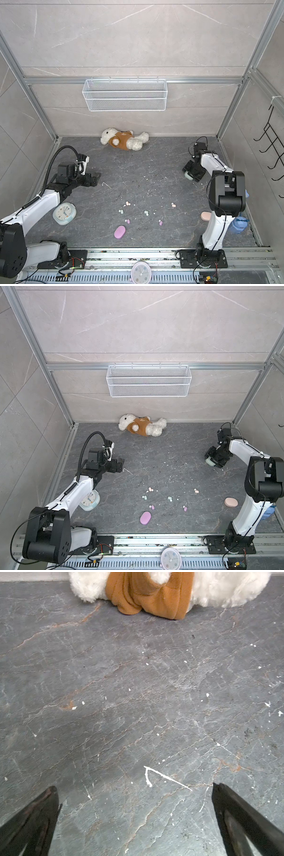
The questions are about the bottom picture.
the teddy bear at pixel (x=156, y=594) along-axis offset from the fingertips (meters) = 0.243
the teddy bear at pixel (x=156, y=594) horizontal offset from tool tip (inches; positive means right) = 1.3
